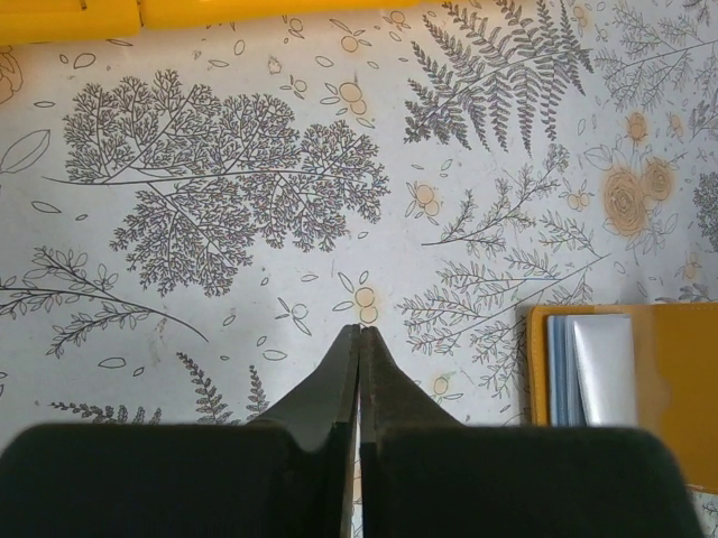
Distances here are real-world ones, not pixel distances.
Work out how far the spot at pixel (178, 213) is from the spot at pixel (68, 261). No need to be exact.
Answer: Around 41 millimetres
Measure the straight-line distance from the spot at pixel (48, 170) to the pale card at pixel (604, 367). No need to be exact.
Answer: Around 276 millimetres
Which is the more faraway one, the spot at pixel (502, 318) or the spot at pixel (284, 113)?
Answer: The spot at pixel (502, 318)
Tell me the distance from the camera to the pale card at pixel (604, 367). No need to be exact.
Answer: Around 262 millimetres
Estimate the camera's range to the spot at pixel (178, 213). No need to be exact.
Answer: Around 188 millimetres
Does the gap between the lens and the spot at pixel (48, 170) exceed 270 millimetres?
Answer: No
